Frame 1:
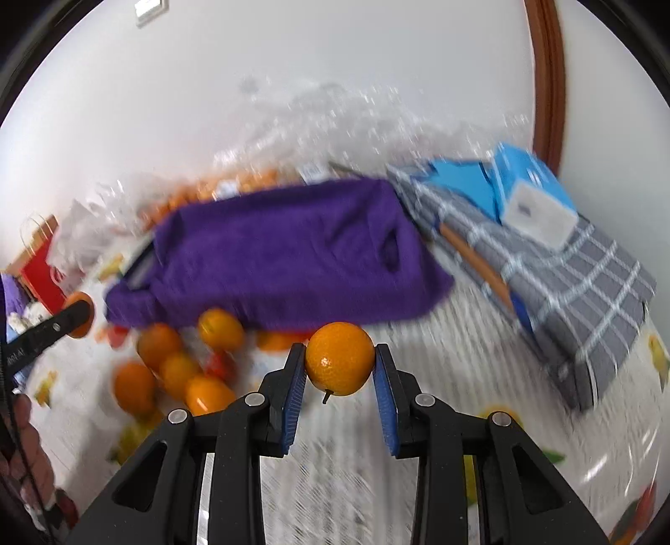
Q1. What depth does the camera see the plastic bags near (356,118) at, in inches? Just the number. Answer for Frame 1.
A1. 15.0

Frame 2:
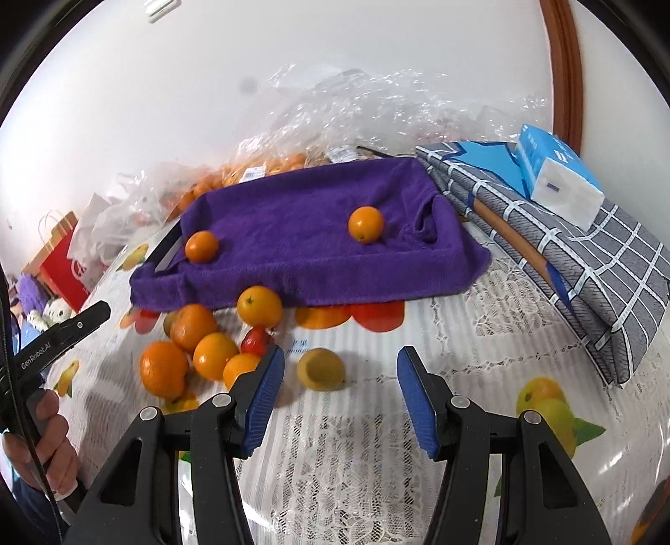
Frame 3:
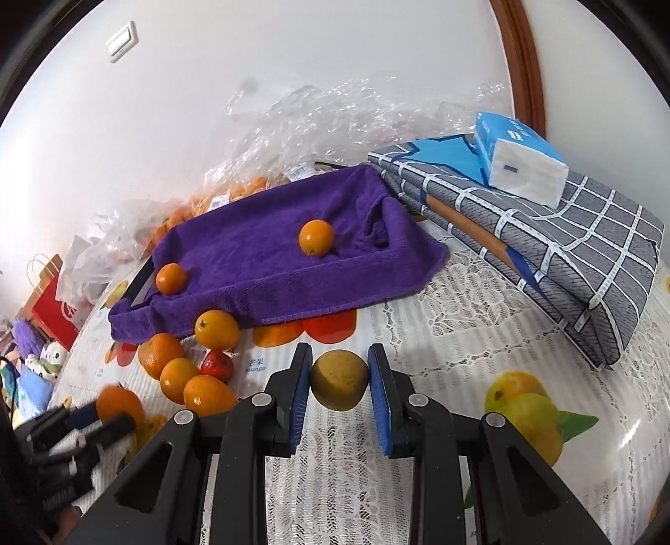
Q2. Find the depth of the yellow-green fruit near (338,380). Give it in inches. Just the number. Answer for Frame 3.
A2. 4.1

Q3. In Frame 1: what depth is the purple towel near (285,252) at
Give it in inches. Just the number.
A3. 10.6

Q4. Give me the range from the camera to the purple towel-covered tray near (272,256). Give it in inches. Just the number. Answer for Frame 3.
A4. 10.2

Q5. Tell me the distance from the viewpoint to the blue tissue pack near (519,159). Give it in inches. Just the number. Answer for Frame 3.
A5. 7.1

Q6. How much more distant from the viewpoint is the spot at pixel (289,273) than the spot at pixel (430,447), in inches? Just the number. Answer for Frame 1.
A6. 7.3

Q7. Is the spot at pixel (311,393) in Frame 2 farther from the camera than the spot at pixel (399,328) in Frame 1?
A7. No.

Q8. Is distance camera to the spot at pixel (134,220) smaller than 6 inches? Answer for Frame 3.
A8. No.

